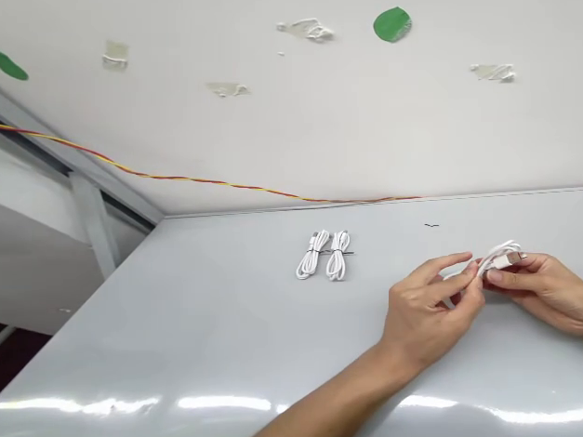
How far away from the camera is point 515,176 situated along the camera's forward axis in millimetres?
448

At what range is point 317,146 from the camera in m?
0.566

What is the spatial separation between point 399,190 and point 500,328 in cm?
33.2

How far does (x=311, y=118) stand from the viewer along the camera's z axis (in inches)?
22.72

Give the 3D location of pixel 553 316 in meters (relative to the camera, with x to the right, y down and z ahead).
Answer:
(0.255, 0.139, 0.251)

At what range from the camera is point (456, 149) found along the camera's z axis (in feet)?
1.615

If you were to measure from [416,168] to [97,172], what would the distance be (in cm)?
51.5

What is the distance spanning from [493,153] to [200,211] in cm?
57.1

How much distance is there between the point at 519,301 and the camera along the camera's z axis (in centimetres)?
28.5

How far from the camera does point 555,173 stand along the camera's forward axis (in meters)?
0.419

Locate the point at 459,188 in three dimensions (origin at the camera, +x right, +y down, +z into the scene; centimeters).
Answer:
(30.2, -6.7, 48.9)

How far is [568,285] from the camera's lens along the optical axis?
0.745ft

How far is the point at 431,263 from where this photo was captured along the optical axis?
287mm

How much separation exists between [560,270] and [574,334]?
0.080 m

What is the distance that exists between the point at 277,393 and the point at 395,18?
1.968 feet

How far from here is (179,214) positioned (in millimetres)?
684

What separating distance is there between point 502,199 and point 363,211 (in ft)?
0.779

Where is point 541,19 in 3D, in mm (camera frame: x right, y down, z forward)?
(449, -505, 385)
